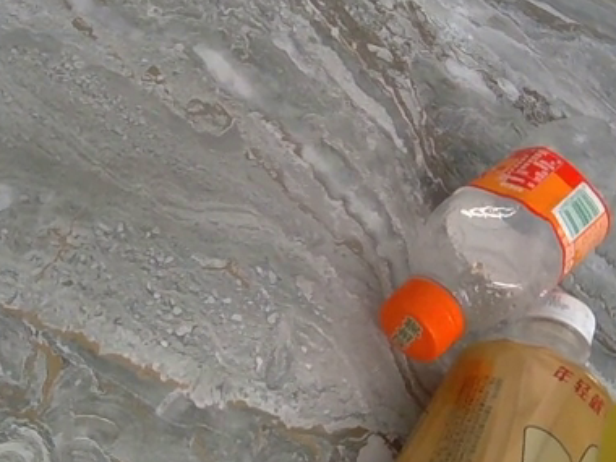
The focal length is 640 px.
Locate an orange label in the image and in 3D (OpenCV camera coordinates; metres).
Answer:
(534,174), at (0.101, -0.026, 0.289)

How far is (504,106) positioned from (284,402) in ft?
0.74

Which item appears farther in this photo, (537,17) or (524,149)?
(537,17)

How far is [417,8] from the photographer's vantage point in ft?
1.20

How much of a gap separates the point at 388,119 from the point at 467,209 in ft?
0.23

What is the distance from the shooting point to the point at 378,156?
31.5cm

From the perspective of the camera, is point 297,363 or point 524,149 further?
point 524,149

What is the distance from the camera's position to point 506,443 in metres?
0.22

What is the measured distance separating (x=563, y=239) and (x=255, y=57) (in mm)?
159

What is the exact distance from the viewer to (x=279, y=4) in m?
0.31

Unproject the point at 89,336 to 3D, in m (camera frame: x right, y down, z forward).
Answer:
(-0.077, 0.037, 0.222)

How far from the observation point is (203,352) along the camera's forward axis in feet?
0.79

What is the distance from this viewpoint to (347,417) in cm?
26.3

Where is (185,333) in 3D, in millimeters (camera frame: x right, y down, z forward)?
(-46, 38, 239)

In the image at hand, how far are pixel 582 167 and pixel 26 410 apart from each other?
0.25 metres

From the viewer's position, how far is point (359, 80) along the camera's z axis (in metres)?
0.33

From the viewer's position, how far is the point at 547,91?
404mm

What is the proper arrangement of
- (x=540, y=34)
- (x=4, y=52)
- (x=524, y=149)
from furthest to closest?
(x=540, y=34) > (x=524, y=149) > (x=4, y=52)
